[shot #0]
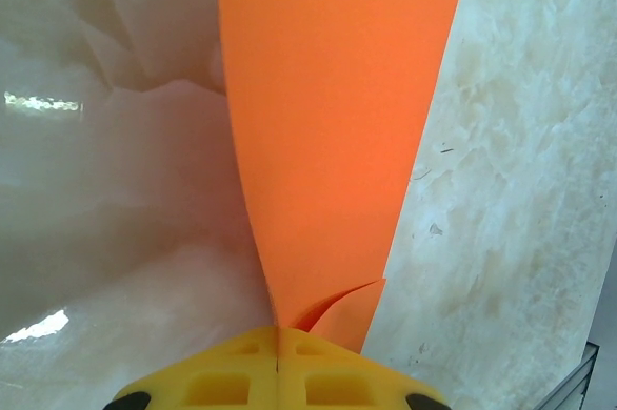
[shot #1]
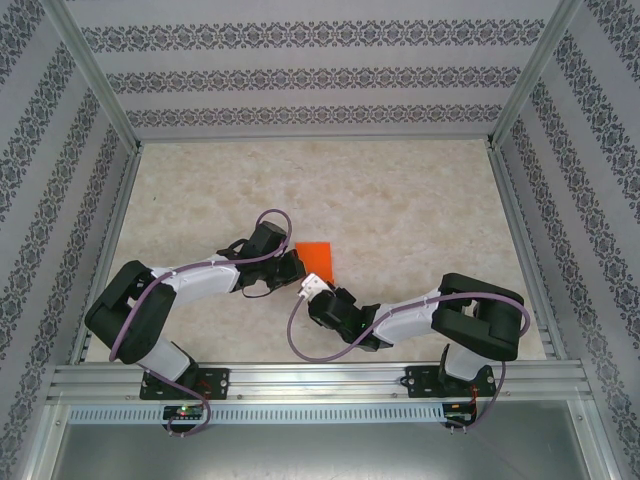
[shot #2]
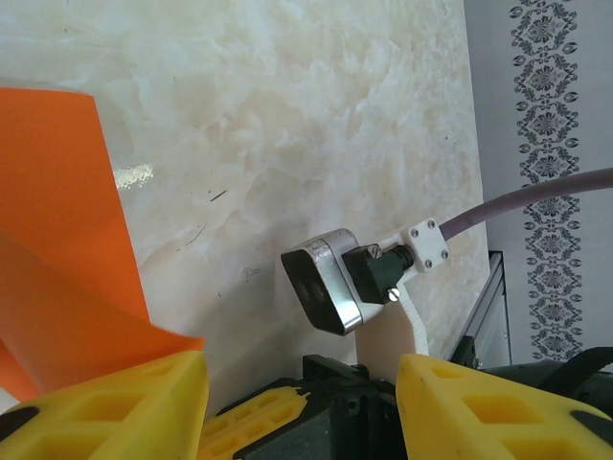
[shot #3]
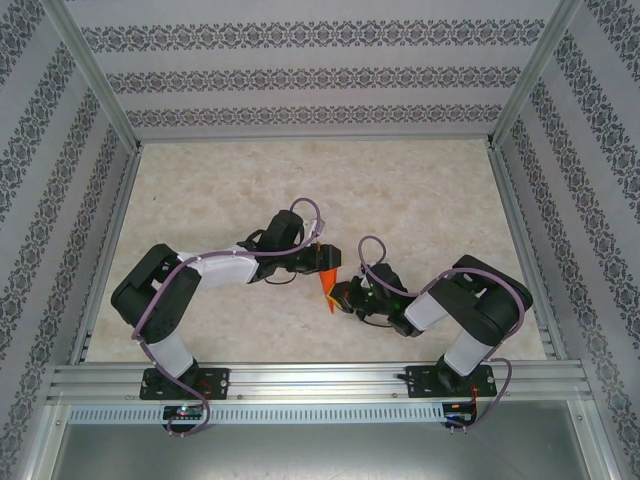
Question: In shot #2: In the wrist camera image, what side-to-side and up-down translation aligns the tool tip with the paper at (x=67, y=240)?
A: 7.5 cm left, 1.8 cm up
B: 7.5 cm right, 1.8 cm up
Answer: A

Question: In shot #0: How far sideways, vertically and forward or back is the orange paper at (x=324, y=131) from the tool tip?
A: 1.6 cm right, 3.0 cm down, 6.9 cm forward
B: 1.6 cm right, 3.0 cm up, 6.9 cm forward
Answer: B

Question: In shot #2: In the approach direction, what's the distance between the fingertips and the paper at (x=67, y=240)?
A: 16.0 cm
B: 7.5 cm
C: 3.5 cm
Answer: C

